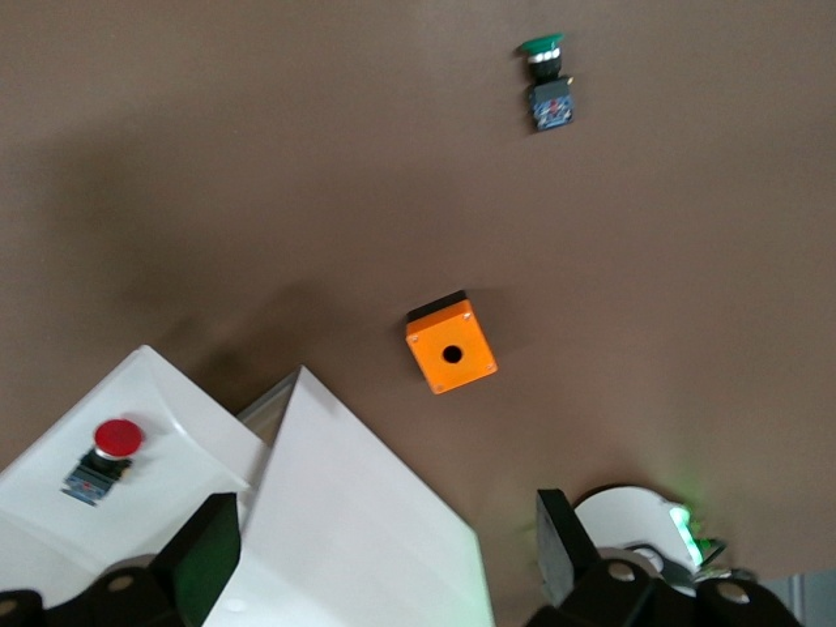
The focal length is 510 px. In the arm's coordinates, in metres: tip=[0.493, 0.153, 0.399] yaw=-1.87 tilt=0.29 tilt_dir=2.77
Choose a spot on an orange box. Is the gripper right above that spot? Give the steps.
Orange box: pixel (446, 338)
Spot straight below the gripper: (414, 220)
Error right in the picture ≈ 0.033 m
Error up in the picture ≈ -0.110 m
Picture right, in the arm's axes = (cos(yaw), sin(yaw)) = (cos(-1.87), sin(-1.87)) = (-0.295, -0.956)
Picture up, in the arm's axes = (-sin(yaw), cos(yaw)) = (0.956, -0.295)
Move = error right × picture right + error up × picture up = 0.033 × (-0.295, -0.956) + (-0.110) × (0.956, -0.295) = (-0.115, 0.001) m
Goal = tip + move = (0.493, 0.153) + (-0.115, 0.001) = (0.378, 0.154) m
Distance to move = √((-0.115)² + 0.001²) = 0.115 m
Lined up (within 0.02 m)? 0.115 ≥ 0.02, so no
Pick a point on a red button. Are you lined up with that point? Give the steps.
Red button: pixel (118, 436)
Spot straight below the gripper: (414, 220)
Error right in the picture ≈ -0.253 m
Error up in the picture ≈ -0.146 m
Picture right, in the arm's axes = (cos(yaw), sin(yaw)) = (cos(-1.87), sin(-1.87)) = (-0.295, -0.956)
Picture up, in the arm's axes = (-sin(yaw), cos(yaw)) = (0.956, -0.295)
Move = error right × picture right + error up × picture up = -0.253 × (-0.295, -0.956) + (-0.146) × (0.956, -0.295) = (-0.065, 0.285) m
Goal = tip + move = (0.493, 0.153) + (-0.065, 0.285) = (0.428, 0.438) m
Distance to move = √((-0.065)² + 0.285²) = 0.292 m
Lined up (within 0.02 m)? 0.292 ≥ 0.02, so no
